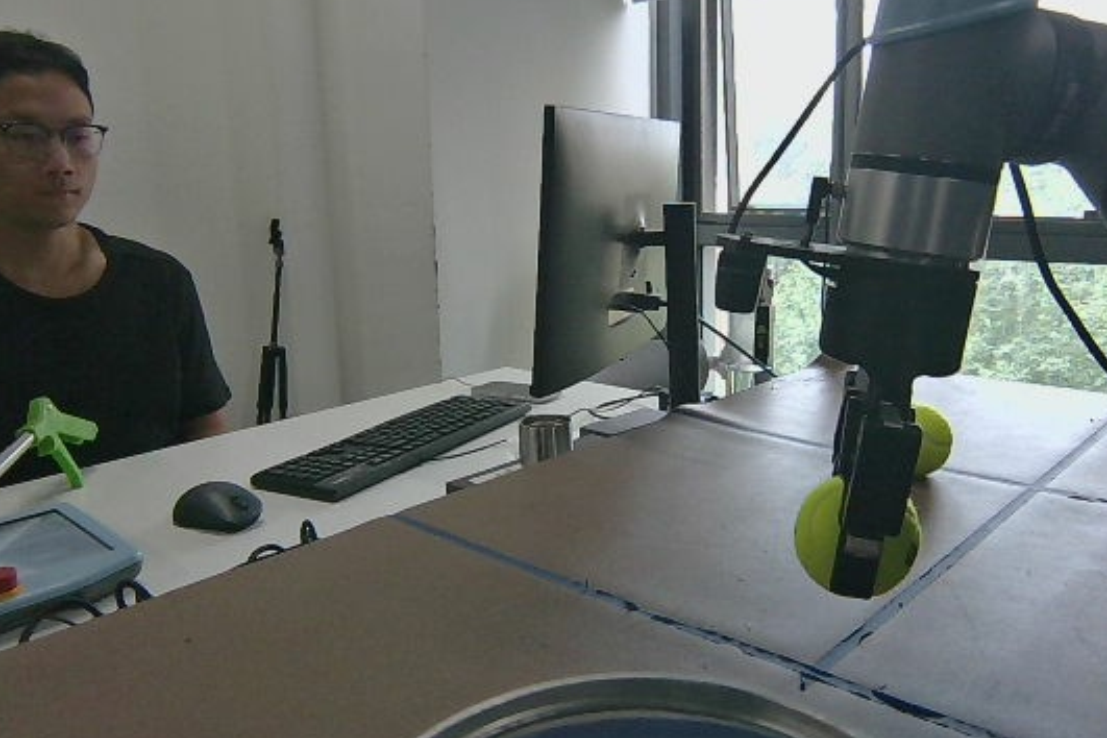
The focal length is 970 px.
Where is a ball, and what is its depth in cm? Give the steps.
Position in the image: (937, 432)
Opposite edges: (932, 407), (934, 469)
Apparent size = √((934 − 932)² + (469 − 407)²) = 62 px
True size ≈ 5.6 cm
Depth = focal length × true size / apparent size = 970 × 5.6 / 62 = 87.6 cm
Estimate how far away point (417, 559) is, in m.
0.728
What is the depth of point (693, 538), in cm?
76.1
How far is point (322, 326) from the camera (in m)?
2.681
